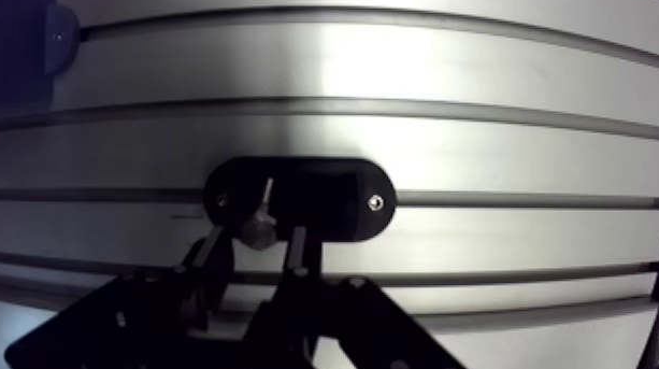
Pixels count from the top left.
Input: Along the camera's viewing axis, how much farther is pixel x=52, y=283 than pixel x=348, y=33?
a. 3.6 centimeters b. 6.5 centimeters
Output: a. 3.6 centimeters
Input: Could you estimate how far pixel x=187, y=188 is from the camera?
a. 22.7 centimeters b. 34.8 centimeters
Output: a. 22.7 centimeters
Input: How far is pixel x=425, y=146 from me, looking through this camera?
a. 22.0 centimeters b. 99.8 centimeters c. 212.4 centimeters d. 46.9 centimeters
Output: a. 22.0 centimeters
Input: Checking: how far is pixel x=558, y=218 from my camera right now?
a. 15.6 centimeters b. 22.9 centimeters
Output: b. 22.9 centimeters
Input: How much is the distance from pixel x=524, y=30 to pixel x=52, y=283?
a. 55.6 centimeters b. 35.6 centimeters
Output: b. 35.6 centimeters
Input: Measure the straight-line distance from pixel x=348, y=33 to pixel x=187, y=188.
a. 20.1 centimeters b. 32.8 centimeters c. 53.2 centimeters d. 12.4 centimeters
Output: d. 12.4 centimeters
